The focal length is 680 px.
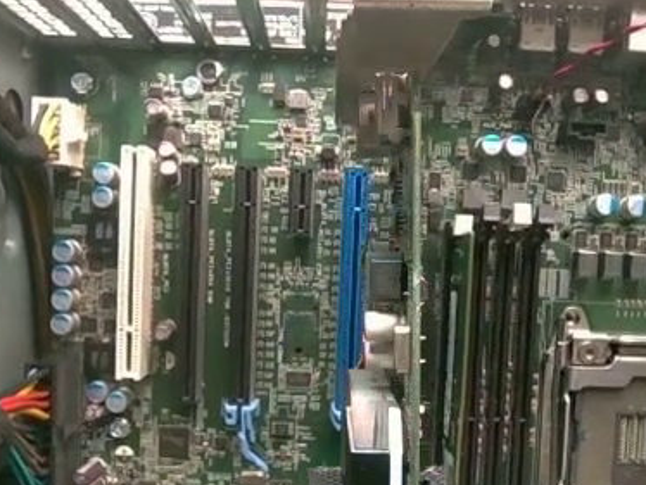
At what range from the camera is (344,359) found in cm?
25.8

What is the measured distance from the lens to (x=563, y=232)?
26.3 centimetres

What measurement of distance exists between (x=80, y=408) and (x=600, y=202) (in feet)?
0.696

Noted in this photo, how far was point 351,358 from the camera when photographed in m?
0.259

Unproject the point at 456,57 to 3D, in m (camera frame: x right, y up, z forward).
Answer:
(0.052, 0.071, 0.263)

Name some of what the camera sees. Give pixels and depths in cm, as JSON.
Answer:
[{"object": "green motherboard", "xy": [287, 366], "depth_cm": 26.4}]

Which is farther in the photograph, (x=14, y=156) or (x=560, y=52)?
(x=560, y=52)

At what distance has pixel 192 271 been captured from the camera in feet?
0.857

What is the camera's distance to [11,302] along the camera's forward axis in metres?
0.246

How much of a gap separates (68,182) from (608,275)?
210 millimetres

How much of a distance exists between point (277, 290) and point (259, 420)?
51 mm

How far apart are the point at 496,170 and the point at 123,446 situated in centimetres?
18.1

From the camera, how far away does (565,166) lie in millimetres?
264

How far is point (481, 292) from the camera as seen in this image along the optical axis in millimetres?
259

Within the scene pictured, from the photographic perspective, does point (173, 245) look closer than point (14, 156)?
No

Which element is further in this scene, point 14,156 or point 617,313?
point 617,313

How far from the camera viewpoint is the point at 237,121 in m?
0.264

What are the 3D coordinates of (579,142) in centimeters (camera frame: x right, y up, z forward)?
(10.0, 3.9, 26.4)
